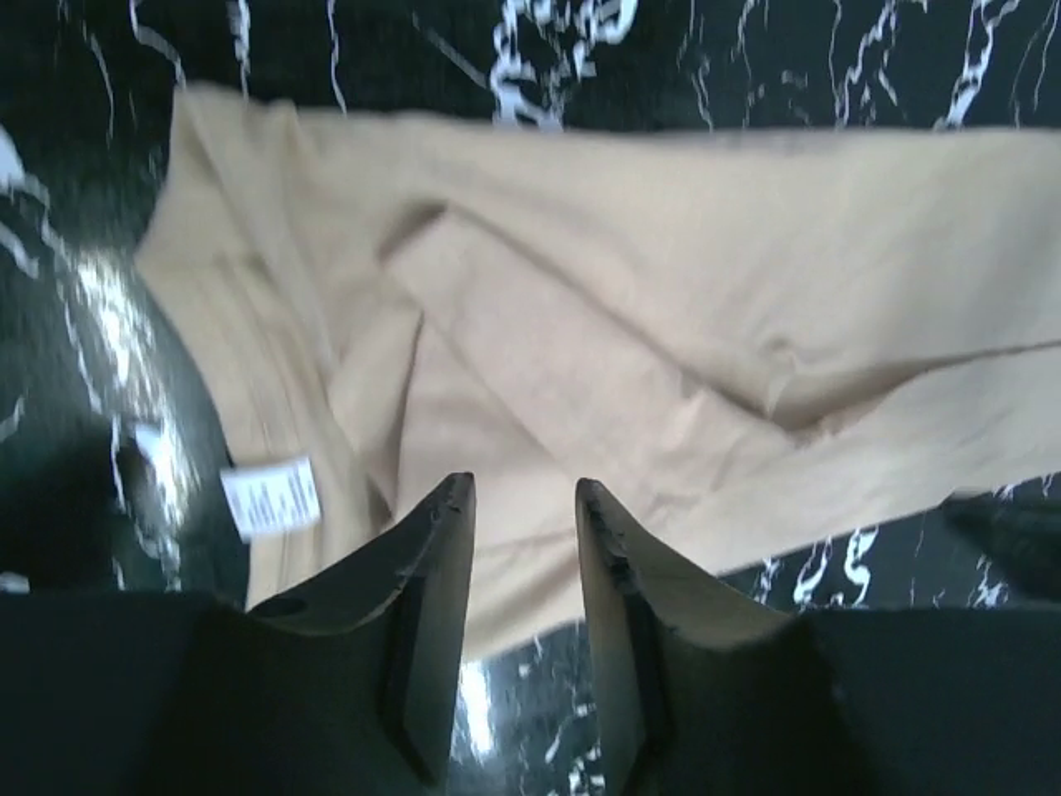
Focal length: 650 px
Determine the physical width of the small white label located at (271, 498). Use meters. 0.031 m.
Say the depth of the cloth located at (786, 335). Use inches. 12.3 in.
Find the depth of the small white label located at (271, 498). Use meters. 0.244 m.
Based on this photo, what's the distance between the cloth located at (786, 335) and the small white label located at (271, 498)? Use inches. 9.5 in.
